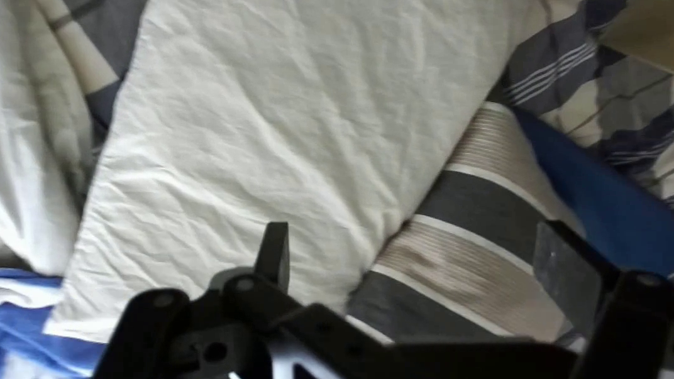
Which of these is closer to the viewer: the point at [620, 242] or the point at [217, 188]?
the point at [217, 188]
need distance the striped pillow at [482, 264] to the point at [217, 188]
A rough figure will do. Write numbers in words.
three hundred twenty-nine millimetres
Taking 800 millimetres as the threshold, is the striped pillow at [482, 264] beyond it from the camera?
no
